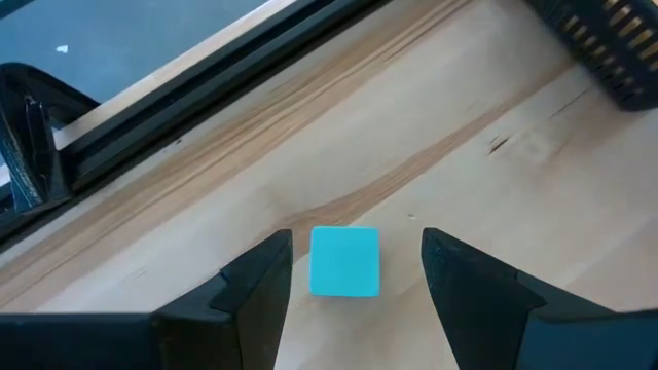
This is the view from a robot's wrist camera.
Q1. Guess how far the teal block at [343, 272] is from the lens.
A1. around 143 millimetres

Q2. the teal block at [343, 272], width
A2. around 30 millimetres

